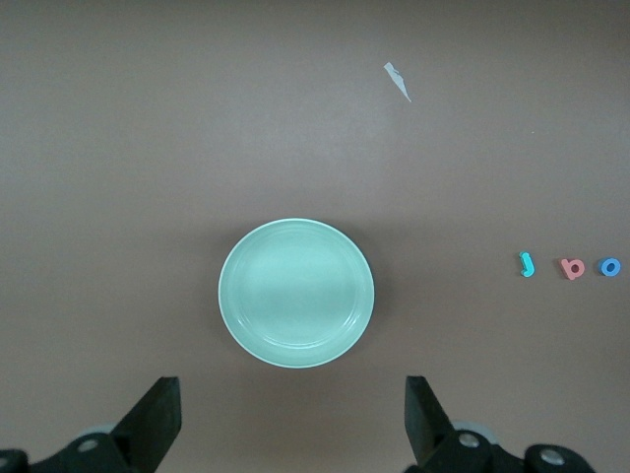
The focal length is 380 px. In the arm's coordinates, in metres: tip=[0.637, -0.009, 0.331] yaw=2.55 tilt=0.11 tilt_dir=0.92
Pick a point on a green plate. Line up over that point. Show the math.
Green plate: at (296, 283)
Spot straight below the gripper: (311, 238)
Error right in the image ≈ -0.021 m
Error up in the image ≈ -0.060 m
Image right, in the arm's axes = (cos(yaw), sin(yaw)) = (cos(2.55), sin(2.55)) = (-0.830, 0.558)
Image up, in the arm's axes = (-sin(yaw), cos(yaw)) = (-0.558, -0.830)
Move = error right × image right + error up × image up = -0.021 × (-0.830, 0.558) + (-0.060) × (-0.558, -0.830) = (0.051, 0.038) m
Goal = tip + move = (0.637, -0.009) + (0.051, 0.038) = (0.688, 0.029) m
Distance to move = √(0.051² + 0.038²) = 0.064 m
Already lined up (within 0.02 m)? 0.064 ≥ 0.02, so no
